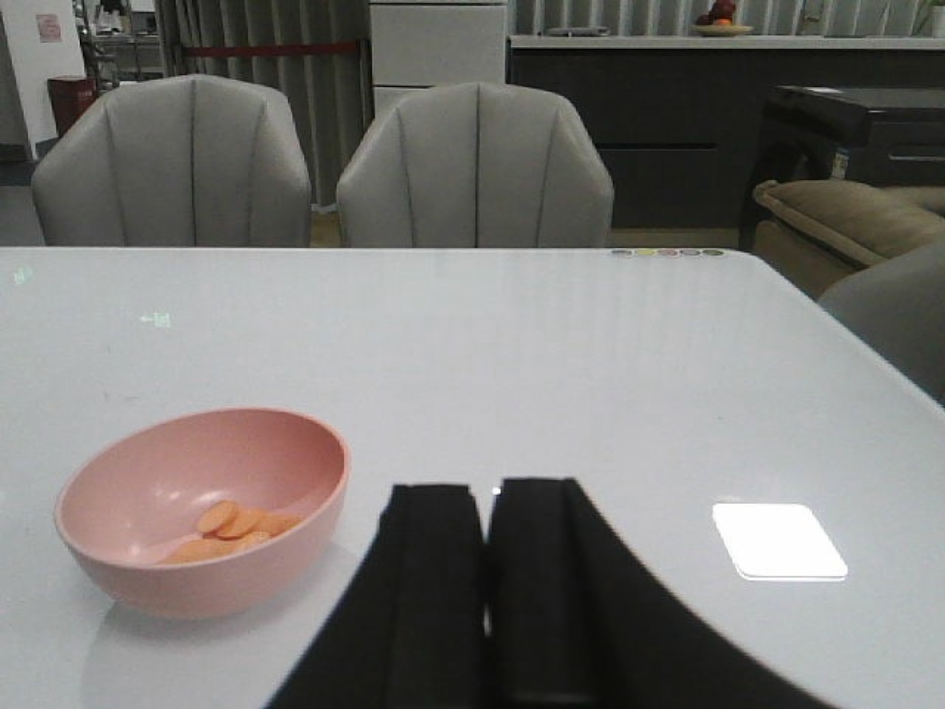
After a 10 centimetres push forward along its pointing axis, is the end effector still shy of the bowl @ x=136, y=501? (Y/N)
Y
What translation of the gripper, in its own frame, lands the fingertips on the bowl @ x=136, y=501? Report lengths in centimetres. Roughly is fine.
18 centimetres left, 14 centimetres down, 23 centimetres forward
